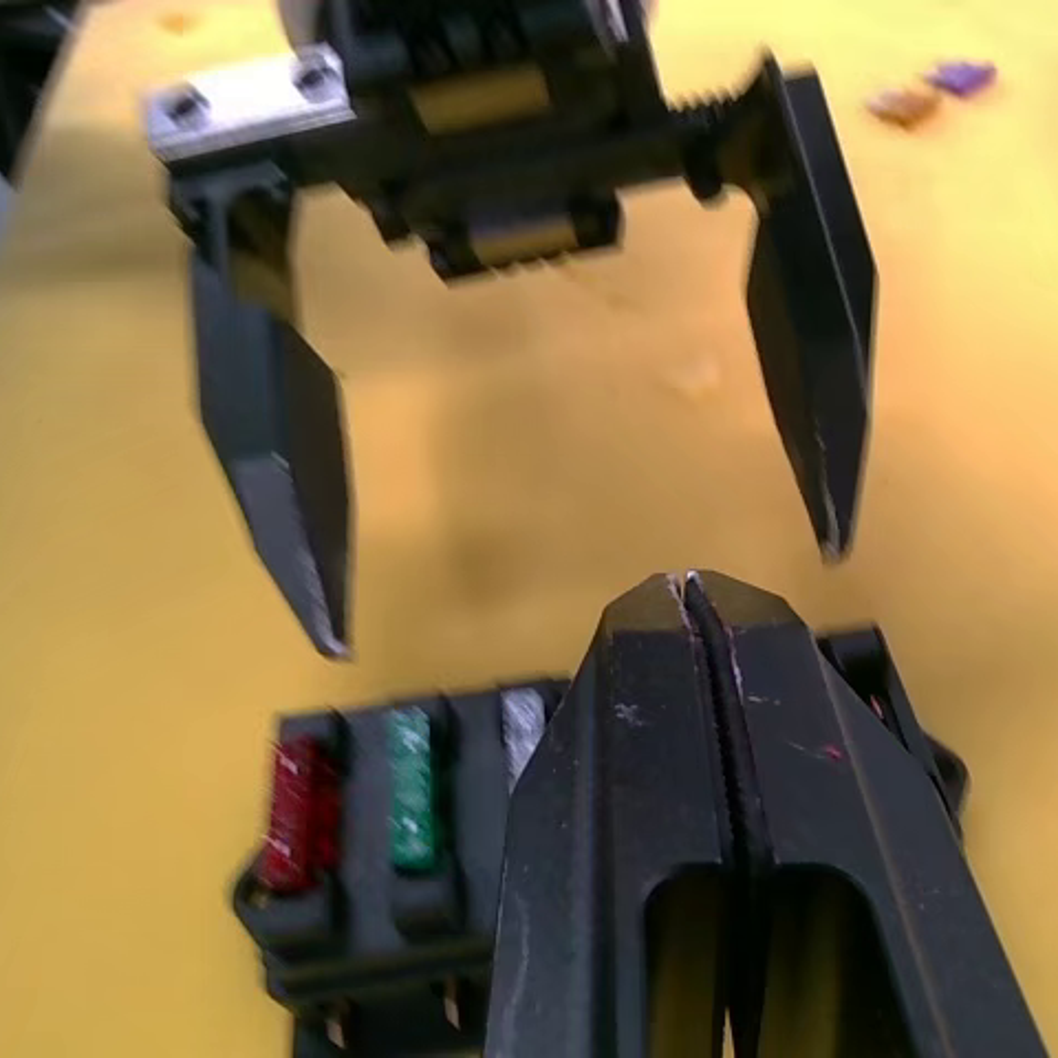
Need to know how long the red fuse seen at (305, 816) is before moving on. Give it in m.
0.020 m
